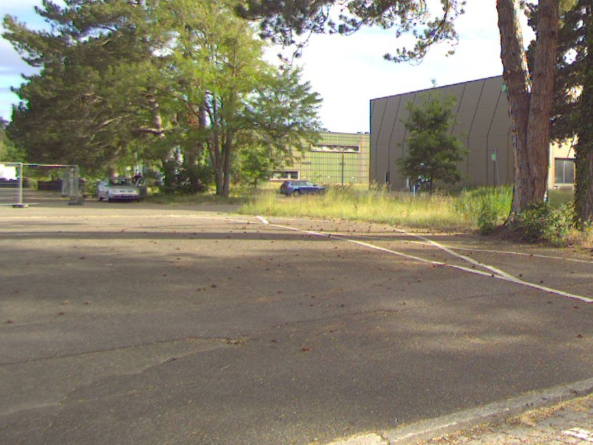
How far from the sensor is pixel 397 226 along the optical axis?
1551 centimetres

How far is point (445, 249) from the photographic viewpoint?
11602 millimetres

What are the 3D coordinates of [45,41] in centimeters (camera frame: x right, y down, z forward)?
(-1521, -1089, 4469)

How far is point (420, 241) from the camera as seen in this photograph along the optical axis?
12635 millimetres

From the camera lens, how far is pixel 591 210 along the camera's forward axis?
536 inches

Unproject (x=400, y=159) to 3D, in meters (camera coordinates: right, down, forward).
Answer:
(7.00, -4.04, 44.48)

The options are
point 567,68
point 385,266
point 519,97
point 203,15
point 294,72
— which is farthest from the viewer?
point 294,72

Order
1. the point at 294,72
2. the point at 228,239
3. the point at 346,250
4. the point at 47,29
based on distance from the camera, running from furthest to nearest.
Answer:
the point at 47,29 > the point at 294,72 > the point at 228,239 > the point at 346,250

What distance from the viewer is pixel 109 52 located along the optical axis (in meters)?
43.9

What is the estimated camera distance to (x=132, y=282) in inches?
340

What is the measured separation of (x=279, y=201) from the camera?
87.0 ft

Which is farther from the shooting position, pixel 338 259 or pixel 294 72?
pixel 294 72

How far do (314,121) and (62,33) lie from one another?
17.4 meters

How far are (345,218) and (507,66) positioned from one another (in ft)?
20.3

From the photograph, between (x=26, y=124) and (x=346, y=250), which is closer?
(x=346, y=250)

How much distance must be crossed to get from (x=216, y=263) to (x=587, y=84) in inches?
345

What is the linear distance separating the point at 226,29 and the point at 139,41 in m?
7.37

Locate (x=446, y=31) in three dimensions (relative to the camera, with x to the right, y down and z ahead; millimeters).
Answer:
(4459, -5485, 19418)

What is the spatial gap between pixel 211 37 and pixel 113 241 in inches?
1455

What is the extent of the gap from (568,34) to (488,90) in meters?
19.1

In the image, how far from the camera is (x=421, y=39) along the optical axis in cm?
1938

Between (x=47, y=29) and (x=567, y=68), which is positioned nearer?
(x=567, y=68)

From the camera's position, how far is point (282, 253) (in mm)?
11074
